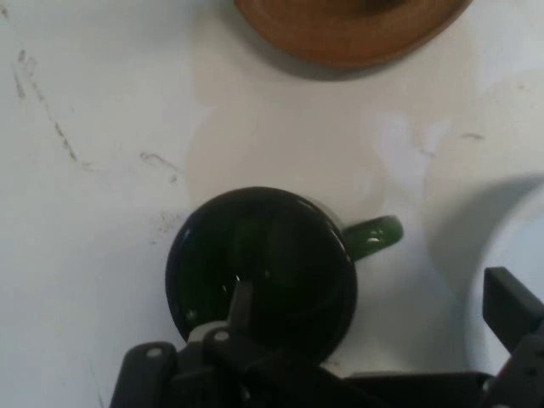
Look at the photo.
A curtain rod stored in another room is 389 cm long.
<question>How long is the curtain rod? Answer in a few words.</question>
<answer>389 cm long</answer>
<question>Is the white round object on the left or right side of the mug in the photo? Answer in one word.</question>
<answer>Right</answer>
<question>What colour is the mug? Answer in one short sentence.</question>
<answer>The mug is dark green.</answer>
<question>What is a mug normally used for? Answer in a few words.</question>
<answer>Drinking hot drinks</answer>
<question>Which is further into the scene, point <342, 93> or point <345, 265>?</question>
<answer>point <342, 93></answer>
